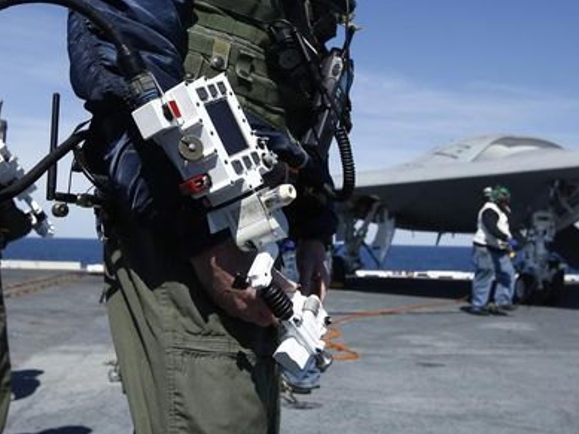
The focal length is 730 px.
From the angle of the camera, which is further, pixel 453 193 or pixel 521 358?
pixel 453 193

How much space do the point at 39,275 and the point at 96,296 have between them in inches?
224

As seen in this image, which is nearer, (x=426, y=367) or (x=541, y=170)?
(x=426, y=367)

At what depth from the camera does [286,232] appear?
1.54m

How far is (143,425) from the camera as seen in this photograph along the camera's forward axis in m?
1.69

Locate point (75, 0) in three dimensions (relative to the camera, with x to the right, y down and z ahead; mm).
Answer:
(-421, -426, 1464)

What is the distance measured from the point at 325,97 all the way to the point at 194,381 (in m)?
0.81

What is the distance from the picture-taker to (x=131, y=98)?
1458 millimetres

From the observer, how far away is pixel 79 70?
158cm

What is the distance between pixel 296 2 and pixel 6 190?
2.84 feet

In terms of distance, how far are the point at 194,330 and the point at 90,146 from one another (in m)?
0.53

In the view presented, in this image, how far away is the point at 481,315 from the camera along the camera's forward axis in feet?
34.0

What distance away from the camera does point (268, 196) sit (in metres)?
1.49

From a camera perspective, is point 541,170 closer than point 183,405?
No

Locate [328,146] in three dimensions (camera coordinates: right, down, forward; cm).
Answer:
(11, -20, 203)

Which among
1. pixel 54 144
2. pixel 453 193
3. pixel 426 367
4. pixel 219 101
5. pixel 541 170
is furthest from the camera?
pixel 453 193

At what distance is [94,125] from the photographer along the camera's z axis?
1704mm

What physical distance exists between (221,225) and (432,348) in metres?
5.77

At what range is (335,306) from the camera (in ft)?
37.0

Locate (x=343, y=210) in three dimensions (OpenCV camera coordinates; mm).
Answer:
(1176, -146, 16003)

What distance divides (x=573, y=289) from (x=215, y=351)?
58.6 ft

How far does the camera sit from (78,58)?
1575 millimetres

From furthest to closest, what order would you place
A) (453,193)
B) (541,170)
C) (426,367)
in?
1. (453,193)
2. (541,170)
3. (426,367)
